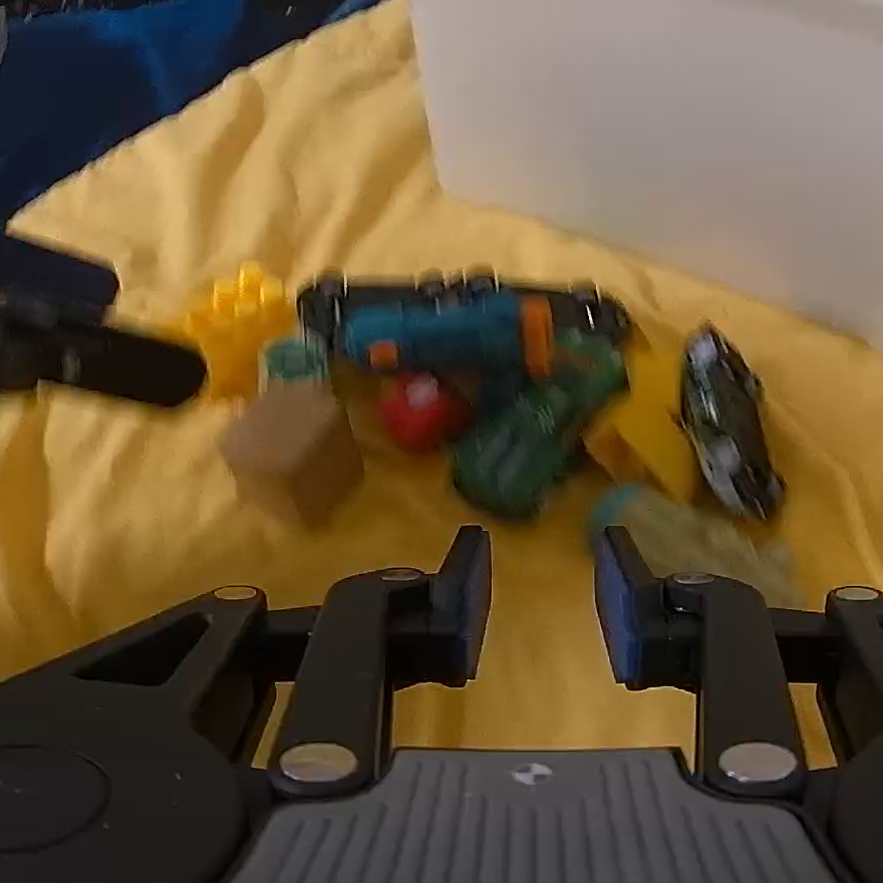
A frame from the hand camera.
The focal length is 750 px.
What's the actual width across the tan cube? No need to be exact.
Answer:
4 cm
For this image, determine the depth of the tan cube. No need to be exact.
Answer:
19 cm
